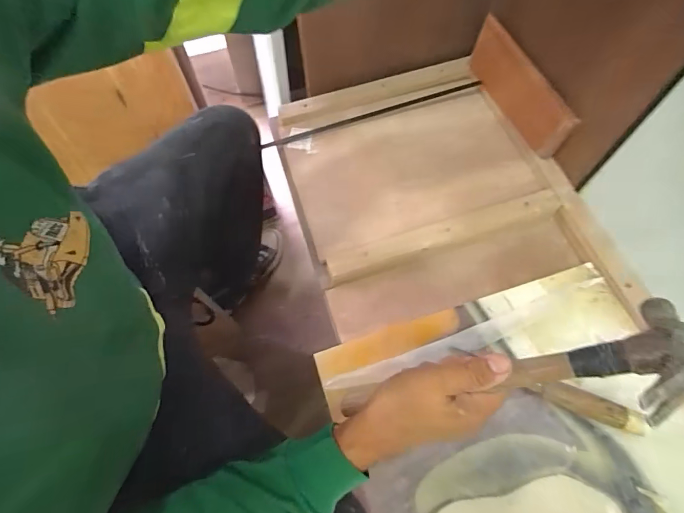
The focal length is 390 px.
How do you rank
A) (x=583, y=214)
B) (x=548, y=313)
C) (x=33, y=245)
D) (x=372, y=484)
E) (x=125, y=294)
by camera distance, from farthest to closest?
(x=583, y=214) → (x=548, y=313) → (x=372, y=484) → (x=125, y=294) → (x=33, y=245)

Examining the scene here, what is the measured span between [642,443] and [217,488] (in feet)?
1.57

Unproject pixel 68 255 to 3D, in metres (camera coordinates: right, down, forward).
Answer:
(-0.173, -0.001, 0.245)

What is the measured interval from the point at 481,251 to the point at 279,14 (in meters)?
0.42

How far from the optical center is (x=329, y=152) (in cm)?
67.2

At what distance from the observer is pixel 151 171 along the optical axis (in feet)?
1.89

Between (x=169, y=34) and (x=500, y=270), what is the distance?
507 mm

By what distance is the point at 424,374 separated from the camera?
0.34 meters

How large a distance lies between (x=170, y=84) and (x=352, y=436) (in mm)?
842

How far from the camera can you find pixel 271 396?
0.90 m

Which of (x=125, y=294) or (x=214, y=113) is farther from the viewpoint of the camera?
(x=214, y=113)

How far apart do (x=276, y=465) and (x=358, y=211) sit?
389mm

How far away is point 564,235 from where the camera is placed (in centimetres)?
59.0

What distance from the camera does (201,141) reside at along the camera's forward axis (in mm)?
599

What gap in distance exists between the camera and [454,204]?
2.000 feet

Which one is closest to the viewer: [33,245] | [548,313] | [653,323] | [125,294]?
[33,245]

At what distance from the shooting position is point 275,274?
3.420 feet

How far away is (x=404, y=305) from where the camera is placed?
1.871ft

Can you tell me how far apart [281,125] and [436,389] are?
1.786 feet

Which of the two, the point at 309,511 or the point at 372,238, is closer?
the point at 309,511

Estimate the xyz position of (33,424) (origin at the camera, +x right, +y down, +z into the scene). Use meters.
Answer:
(-0.176, 0.095, 0.220)

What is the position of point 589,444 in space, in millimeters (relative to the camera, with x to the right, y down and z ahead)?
(292, 222, 457)
